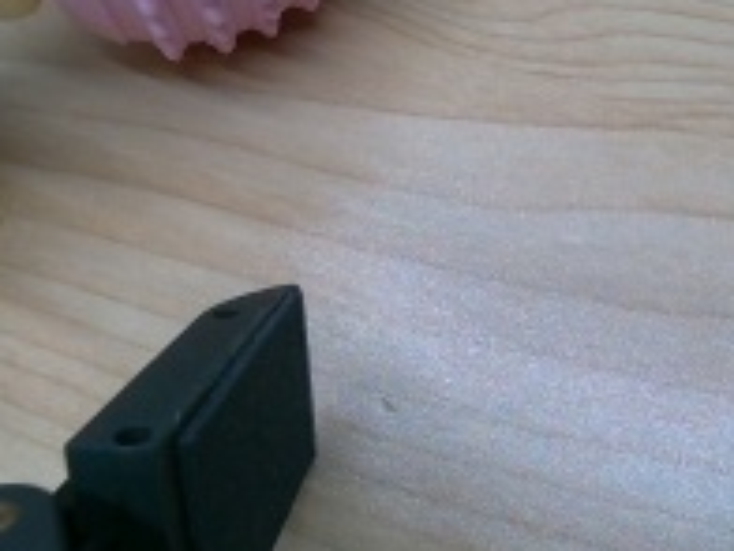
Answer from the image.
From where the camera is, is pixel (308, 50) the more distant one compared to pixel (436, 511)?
yes
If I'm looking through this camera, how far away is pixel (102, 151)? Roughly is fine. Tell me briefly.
The depth of pixel (102, 151) is 0.14 metres.
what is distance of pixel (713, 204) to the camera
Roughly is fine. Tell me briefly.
In this image, the depth of pixel (713, 204) is roughly 0.12 metres.
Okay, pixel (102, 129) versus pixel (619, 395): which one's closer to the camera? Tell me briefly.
Of pixel (102, 129) and pixel (619, 395), the camera is closer to pixel (619, 395).
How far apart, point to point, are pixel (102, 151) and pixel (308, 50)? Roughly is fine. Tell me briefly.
Taking depth into account, pixel (102, 151) and pixel (308, 50) are 0.04 metres apart.
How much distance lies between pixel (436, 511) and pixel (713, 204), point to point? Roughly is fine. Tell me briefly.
The segment joining pixel (436, 511) and pixel (713, 204) has a length of 0.06 metres.
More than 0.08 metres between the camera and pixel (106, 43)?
yes
